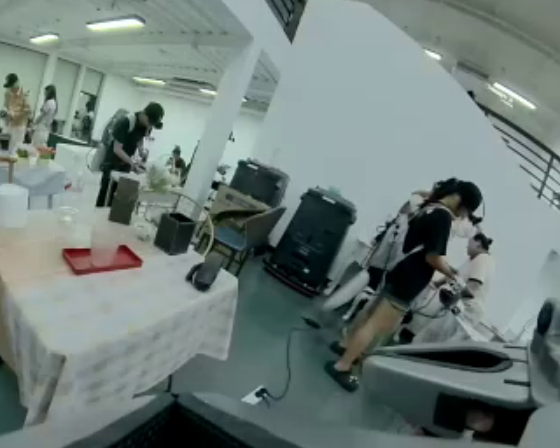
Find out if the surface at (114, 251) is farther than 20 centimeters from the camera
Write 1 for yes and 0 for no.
1

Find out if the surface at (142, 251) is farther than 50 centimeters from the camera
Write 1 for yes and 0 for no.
1

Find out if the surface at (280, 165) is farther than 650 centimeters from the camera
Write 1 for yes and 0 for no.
0

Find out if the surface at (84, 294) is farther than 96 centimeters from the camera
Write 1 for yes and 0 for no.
0

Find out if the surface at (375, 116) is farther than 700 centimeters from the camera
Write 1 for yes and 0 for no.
0

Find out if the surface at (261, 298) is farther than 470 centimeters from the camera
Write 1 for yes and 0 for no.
0

